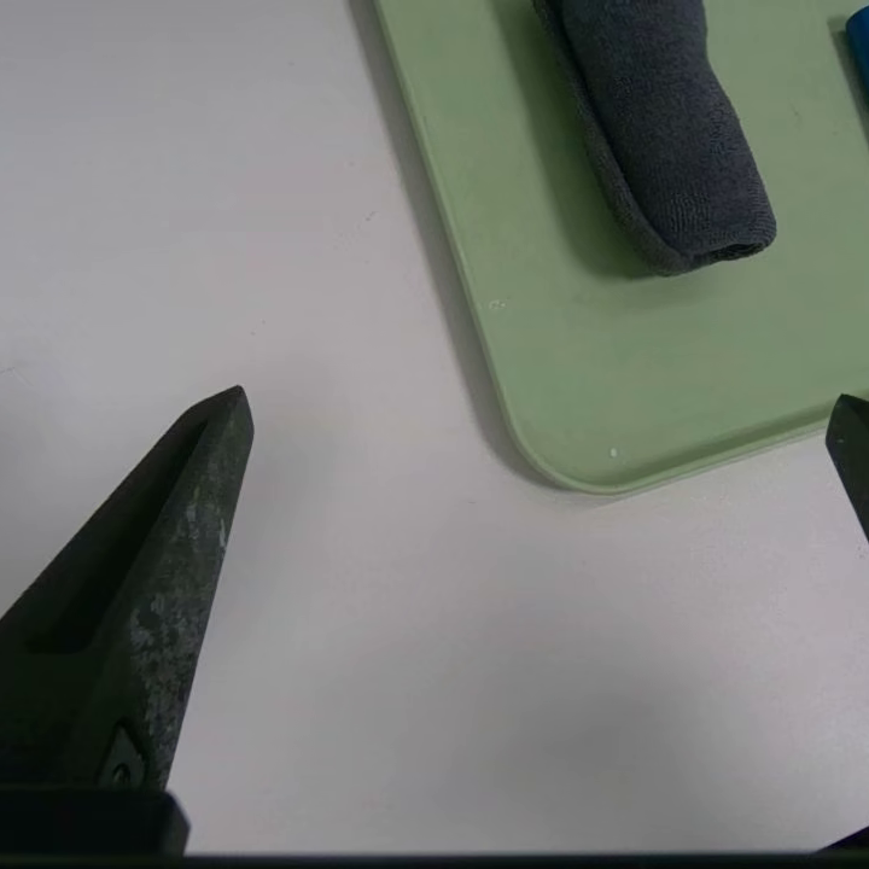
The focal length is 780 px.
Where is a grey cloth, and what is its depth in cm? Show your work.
Pixel: (674, 164)
Opposite edges: (586, 146), (727, 99)
Size in the image = √((727 − 586)² + (146 − 99)²) = 149 px
Real size ≈ 4.9 cm
Depth = focal length × real size / size in the image = 780 × 4.9 / 149 = 25.7 cm
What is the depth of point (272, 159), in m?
0.267
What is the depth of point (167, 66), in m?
0.264
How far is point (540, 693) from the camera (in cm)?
25.9
